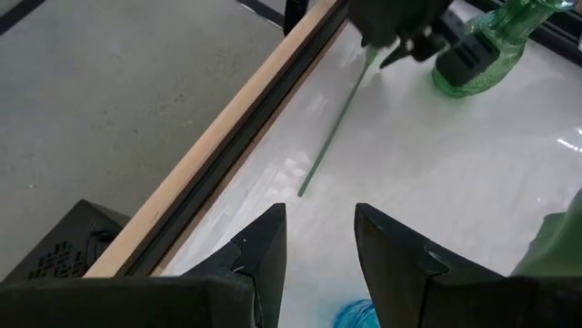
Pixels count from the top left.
Q1. Which is further into the scene, the surface at (92, 195) or the surface at (471, 54)?
A1. The surface at (92, 195)

Q2. Camera-wise, the surface at (219, 218) or the surface at (381, 285), which is closer?
A2. The surface at (381, 285)

Q3. How much further from the lens than the surface at (494, 25) is the surface at (558, 110)?
A3. 91 mm

Q4. How far off is the surface at (563, 160) from whoever took this picture?
A4. 347 mm

Q5. How far off is the surface at (471, 54) from the surface at (563, 160)?
A5. 199 mm

